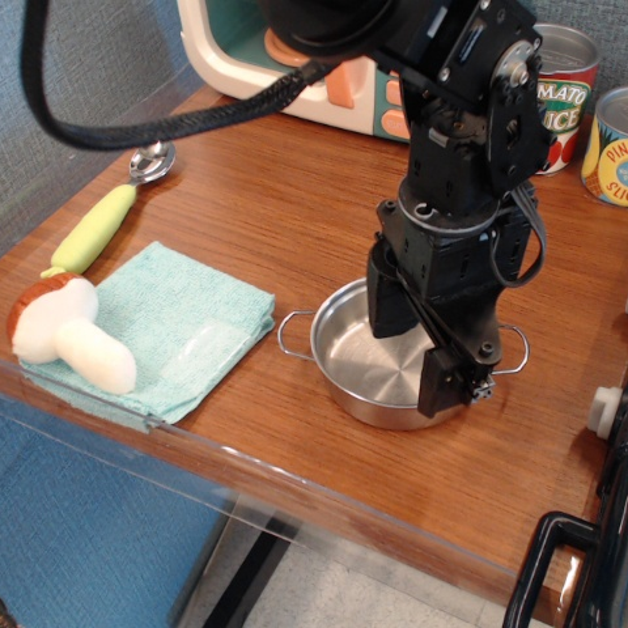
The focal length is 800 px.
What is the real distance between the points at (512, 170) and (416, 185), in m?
0.04
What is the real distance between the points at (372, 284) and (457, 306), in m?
0.06
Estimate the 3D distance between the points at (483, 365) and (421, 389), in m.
0.05
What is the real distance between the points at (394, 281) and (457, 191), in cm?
9.4
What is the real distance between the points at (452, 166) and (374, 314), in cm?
12.5
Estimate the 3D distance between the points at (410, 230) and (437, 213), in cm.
2.6
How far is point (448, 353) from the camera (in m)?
0.33
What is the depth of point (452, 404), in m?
0.37
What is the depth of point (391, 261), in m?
0.37
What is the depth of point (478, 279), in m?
0.33
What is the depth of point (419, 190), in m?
0.30
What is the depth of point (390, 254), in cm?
36.8
